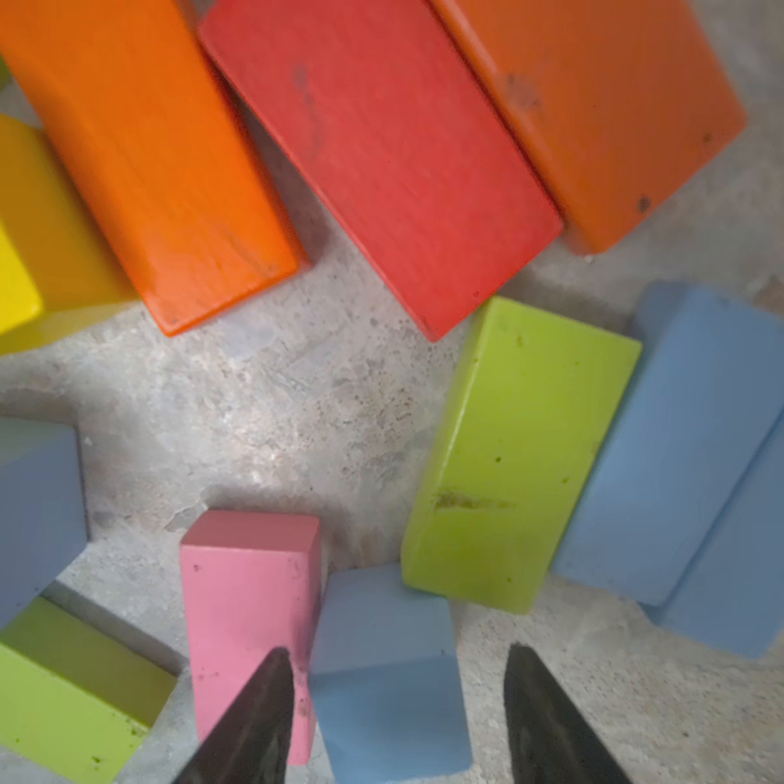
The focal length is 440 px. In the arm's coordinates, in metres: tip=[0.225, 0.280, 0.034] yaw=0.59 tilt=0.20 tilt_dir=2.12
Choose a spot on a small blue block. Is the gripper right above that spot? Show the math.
Small blue block: pixel (387, 705)
Spot straight below the gripper: (403, 662)
Gap right in the image ~ -0.003 m
Gap up in the image ~ -0.003 m
Image right, in the arm's axes = (cos(yaw), sin(yaw)) = (cos(0.59), sin(0.59)) = (0.831, 0.556)
Image up, in the arm's axes = (-sin(yaw), cos(yaw)) = (-0.556, 0.831)
Move = gap right * image right + gap up * image up = -0.003 * (0.831, 0.556) + (-0.003) * (-0.556, 0.831) = (-0.001, -0.004) m
Target = tip + move = (0.225, 0.280) + (-0.001, -0.004) = (0.224, 0.276) m
Length of the move = sqrt((-0.001)**2 + (-0.004)**2) = 0.004 m
Lined up (within 0.02 m)? 0.004 < 0.02, so yes
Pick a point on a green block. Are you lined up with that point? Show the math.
Green block: pixel (517, 448)
Spot straight below the gripper: (403, 662)
Gap right in the image ~ 0.023 m
Gap up in the image ~ 0.043 m
Image right, in the arm's axes = (cos(yaw), sin(yaw)) = (cos(0.59), sin(0.59)) = (0.831, 0.556)
Image up, in the arm's axes = (-sin(yaw), cos(yaw)) = (-0.556, 0.831)
Move = gap right * image right + gap up * image up = 0.023 * (0.831, 0.556) + 0.043 * (-0.556, 0.831) = (-0.005, 0.049) m
Target = tip + move = (0.225, 0.280) + (-0.005, 0.049) = (0.220, 0.329) m
Length of the move = sqrt((-0.005)**2 + 0.049**2) = 0.049 m
Lined up (within 0.02 m)? 0.049 >= 0.02, so no
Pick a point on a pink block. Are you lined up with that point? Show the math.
Pink block: pixel (244, 597)
Spot straight below the gripper: (403, 662)
Gap right in the image ~ -0.035 m
Gap up in the image ~ 0.010 m
Image right, in the arm's axes = (cos(yaw), sin(yaw)) = (cos(0.59), sin(0.59)) = (0.831, 0.556)
Image up, in the arm's axes = (-sin(yaw), cos(yaw)) = (-0.556, 0.831)
Move = gap right * image right + gap up * image up = -0.035 * (0.831, 0.556) + 0.010 * (-0.556, 0.831) = (-0.035, -0.011) m
Target = tip + move = (0.225, 0.280) + (-0.035, -0.011) = (0.190, 0.269) m
Length of the move = sqrt((-0.035)**2 + (-0.011)**2) = 0.037 m
Lined up (within 0.02 m)? 0.037 >= 0.02, so no
